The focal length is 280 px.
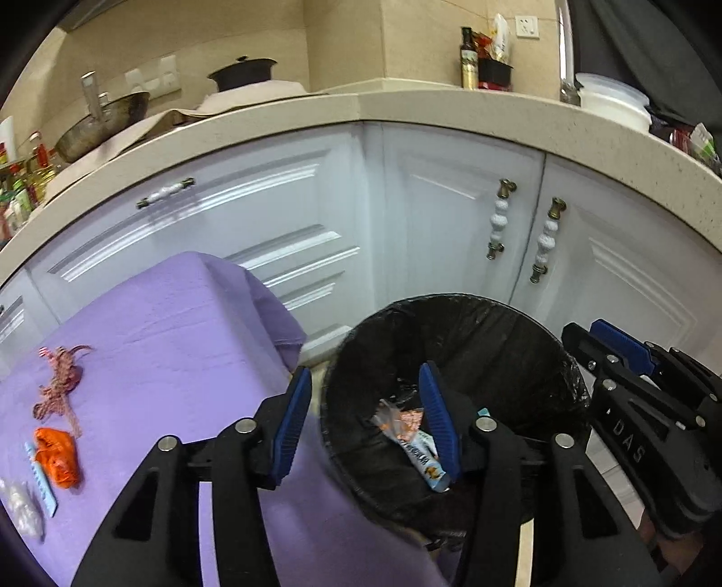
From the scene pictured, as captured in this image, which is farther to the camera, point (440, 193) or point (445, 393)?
point (440, 193)

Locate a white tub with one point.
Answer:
[613,101]

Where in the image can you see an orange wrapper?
(56,456)

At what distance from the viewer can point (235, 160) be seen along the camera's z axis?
1.367ft

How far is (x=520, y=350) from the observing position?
300 mm

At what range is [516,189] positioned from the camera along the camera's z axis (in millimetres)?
300

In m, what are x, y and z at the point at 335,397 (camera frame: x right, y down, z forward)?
(-0.030, 0.091, 0.260)

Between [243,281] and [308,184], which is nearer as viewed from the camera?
[243,281]

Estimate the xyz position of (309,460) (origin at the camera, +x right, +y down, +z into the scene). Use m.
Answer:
(-0.031, 0.087, 0.135)

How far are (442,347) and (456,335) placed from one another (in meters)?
0.03

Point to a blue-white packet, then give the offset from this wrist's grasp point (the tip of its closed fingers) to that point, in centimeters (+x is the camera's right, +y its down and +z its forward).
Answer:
(423,456), offset (6.8, 14.2, 15.0)

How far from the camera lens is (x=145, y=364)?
0.578 ft

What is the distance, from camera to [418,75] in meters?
0.54

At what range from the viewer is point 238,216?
48.7cm

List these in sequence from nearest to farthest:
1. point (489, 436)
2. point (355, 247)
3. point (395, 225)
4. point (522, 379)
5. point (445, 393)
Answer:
point (489, 436) < point (445, 393) < point (522, 379) < point (395, 225) < point (355, 247)

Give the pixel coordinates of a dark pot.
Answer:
(243, 72)

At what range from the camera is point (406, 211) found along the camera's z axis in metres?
0.54

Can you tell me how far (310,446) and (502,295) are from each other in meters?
0.36

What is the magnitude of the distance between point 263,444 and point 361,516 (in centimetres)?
8.6

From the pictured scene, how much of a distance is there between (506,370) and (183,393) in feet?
1.13

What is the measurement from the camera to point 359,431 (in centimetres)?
29.6

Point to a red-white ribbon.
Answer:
(61,384)

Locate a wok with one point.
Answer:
[104,124]
